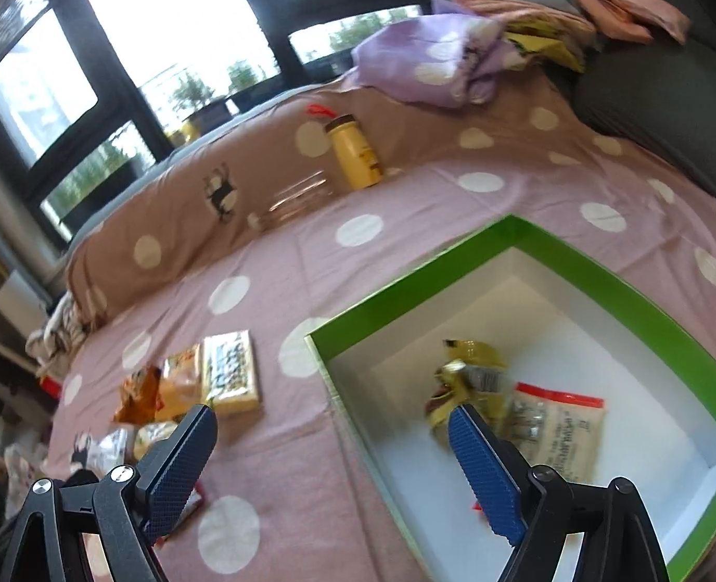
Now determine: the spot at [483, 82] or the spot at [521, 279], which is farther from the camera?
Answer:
The spot at [483, 82] is further away.
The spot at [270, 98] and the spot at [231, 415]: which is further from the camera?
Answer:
My answer is the spot at [270, 98].
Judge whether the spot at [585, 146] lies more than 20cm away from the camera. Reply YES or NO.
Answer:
YES
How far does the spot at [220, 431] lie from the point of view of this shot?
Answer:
26.0cm, roughly.
